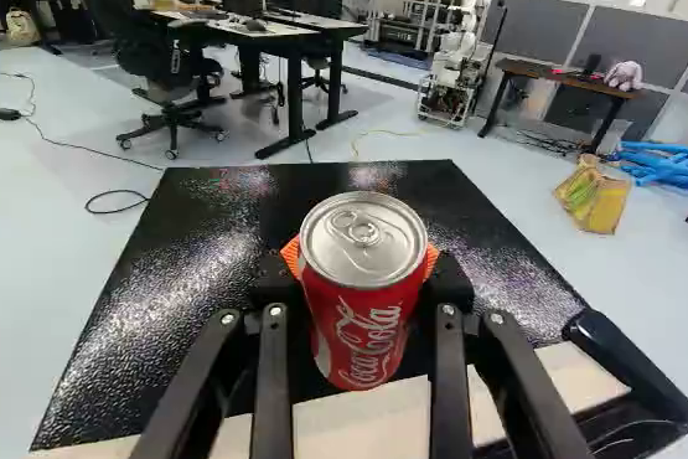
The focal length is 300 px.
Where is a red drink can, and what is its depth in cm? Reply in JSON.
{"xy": [366, 328], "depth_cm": 13.3}
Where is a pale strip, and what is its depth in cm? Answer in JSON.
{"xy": [484, 407], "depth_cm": 22.0}
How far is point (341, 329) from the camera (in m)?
0.135
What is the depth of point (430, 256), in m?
0.155
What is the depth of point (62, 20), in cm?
378.1
